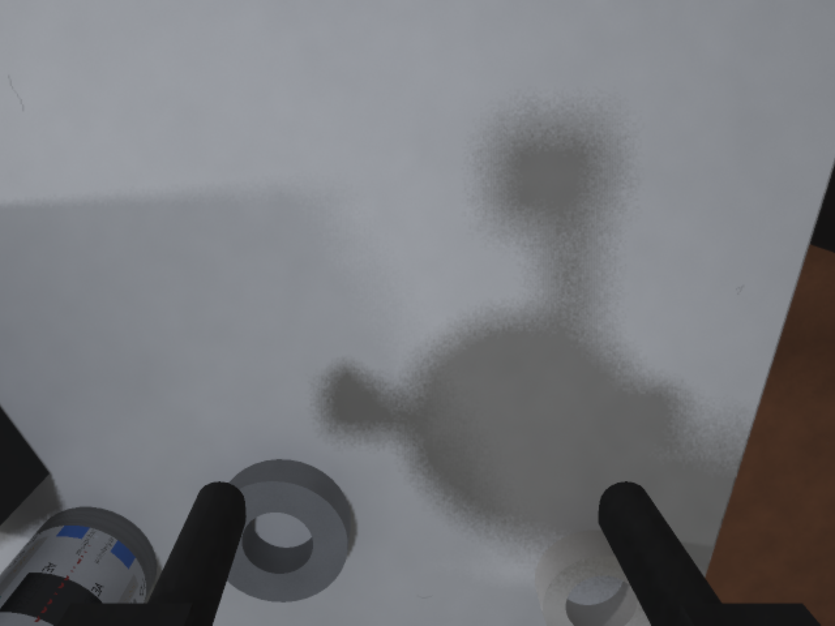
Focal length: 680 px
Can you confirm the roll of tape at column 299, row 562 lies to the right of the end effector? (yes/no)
no
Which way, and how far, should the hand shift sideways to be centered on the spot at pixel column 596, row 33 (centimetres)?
7.1 cm right
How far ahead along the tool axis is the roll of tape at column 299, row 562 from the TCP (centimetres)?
11.9 cm
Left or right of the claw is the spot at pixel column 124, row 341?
left
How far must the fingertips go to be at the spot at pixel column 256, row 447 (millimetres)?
160 mm
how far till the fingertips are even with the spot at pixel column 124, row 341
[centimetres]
13.6 cm
